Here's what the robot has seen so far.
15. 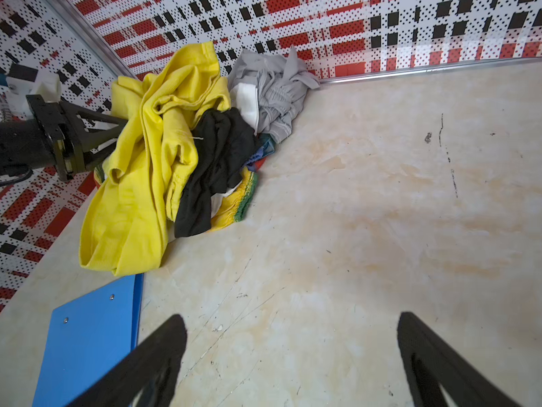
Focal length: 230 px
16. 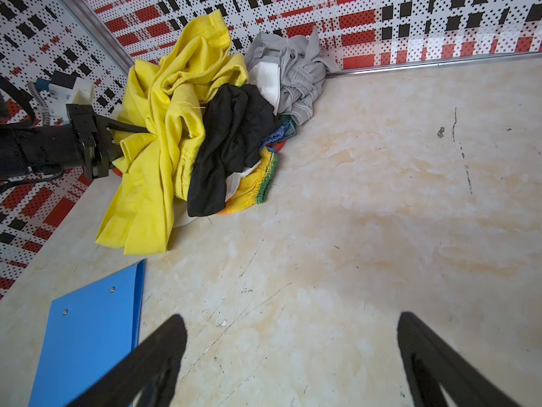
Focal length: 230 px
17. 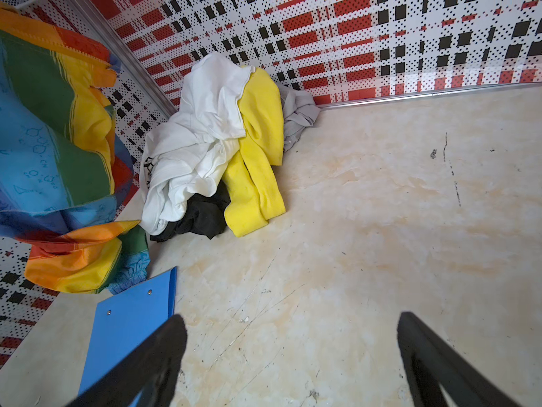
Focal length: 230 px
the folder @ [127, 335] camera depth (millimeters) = 409
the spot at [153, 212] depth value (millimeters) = 436
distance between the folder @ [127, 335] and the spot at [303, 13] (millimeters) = 646
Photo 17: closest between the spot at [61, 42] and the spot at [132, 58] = spot at [61, 42]
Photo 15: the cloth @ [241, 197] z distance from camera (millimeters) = 380
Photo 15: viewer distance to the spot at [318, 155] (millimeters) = 385
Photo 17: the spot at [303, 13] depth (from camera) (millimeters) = 455
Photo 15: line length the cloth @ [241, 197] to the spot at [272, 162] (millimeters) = 88
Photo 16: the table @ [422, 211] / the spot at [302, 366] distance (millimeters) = 218
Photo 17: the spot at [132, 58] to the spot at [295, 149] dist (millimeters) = 577
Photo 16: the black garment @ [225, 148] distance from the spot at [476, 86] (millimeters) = 398
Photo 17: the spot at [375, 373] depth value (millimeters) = 245
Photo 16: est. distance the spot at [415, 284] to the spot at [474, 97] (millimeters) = 287
